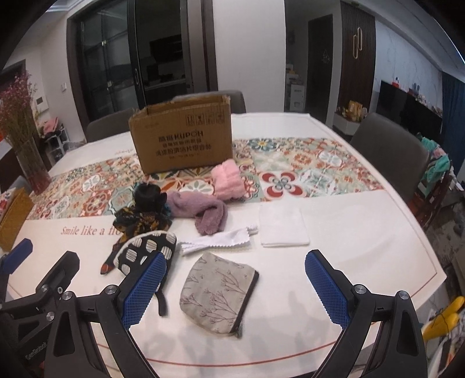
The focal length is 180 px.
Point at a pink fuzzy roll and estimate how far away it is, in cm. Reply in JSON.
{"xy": [228, 183], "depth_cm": 31.5}
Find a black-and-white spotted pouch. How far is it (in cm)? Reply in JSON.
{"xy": [133, 253], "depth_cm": 21.9}
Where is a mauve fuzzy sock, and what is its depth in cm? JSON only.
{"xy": [209, 211], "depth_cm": 29.1}
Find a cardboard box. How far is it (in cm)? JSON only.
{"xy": [183, 134], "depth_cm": 36.6}
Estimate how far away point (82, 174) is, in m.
0.481
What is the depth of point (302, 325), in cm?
17.3
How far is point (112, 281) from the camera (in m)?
0.218
